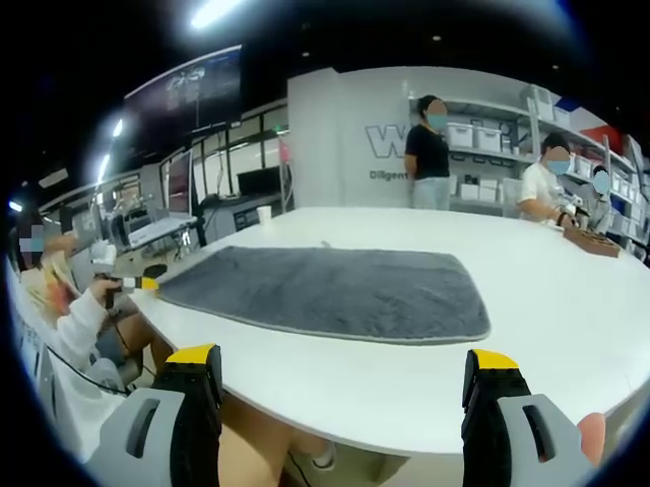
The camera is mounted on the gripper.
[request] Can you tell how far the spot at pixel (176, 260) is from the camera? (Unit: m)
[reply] 0.624 meters
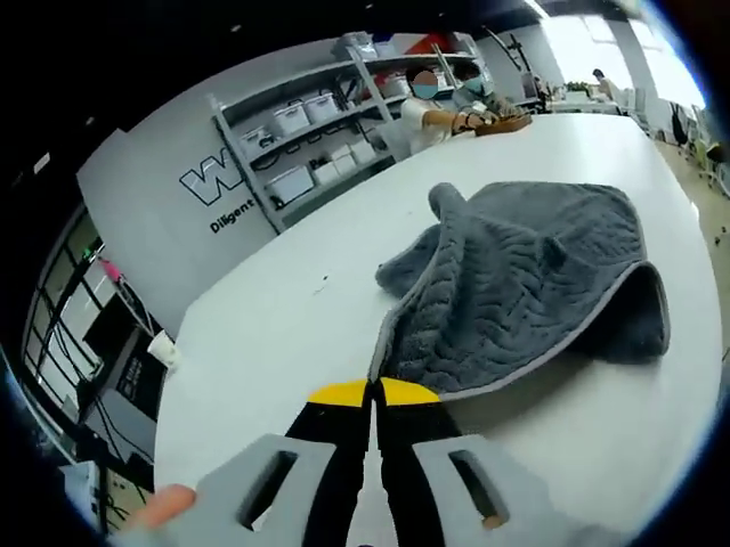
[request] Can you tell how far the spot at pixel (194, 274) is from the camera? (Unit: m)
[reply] 2.029 meters
